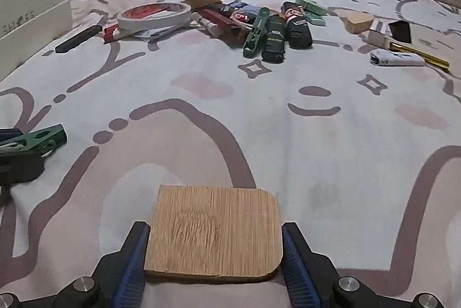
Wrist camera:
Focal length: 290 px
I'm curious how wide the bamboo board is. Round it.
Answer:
~5 cm
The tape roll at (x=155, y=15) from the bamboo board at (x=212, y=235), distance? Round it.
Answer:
~29 cm
